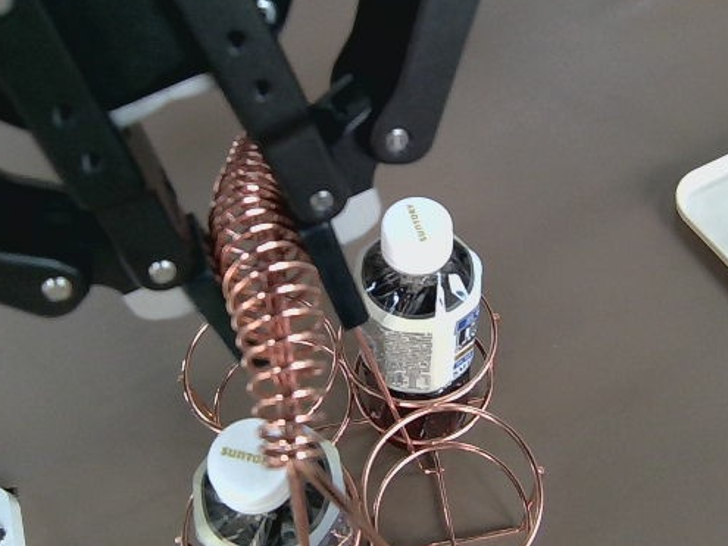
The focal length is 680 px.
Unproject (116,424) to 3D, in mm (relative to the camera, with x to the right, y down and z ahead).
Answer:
(-178, 110, 498)

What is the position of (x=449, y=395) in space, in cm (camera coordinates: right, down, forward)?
(4.5, 6.4, 35.6)

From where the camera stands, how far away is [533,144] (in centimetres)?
58.1

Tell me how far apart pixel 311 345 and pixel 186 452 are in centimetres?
35.3

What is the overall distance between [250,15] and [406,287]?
19.3 centimetres

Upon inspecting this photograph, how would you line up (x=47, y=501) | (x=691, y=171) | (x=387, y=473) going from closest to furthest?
(x=387, y=473)
(x=47, y=501)
(x=691, y=171)

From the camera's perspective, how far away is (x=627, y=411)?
44.1 cm

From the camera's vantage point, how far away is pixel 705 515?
39.9 centimetres

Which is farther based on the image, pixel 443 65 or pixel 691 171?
pixel 691 171

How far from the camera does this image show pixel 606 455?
427 mm

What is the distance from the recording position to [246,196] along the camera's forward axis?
0.503 ft

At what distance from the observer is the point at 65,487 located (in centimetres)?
47.7

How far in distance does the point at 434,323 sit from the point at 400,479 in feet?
0.58

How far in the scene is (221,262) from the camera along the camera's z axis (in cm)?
15.7

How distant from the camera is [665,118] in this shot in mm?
574

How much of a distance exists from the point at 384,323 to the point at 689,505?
0.24 metres

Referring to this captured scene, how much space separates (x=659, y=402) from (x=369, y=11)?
387 millimetres

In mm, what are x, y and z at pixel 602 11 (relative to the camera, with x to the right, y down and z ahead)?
(235, -258, 663)

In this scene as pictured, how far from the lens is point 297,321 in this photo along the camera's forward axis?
157 mm

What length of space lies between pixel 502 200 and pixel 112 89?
1.508 feet

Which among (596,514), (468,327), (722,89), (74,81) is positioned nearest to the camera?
(74,81)

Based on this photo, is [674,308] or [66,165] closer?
[66,165]

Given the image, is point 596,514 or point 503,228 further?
point 503,228
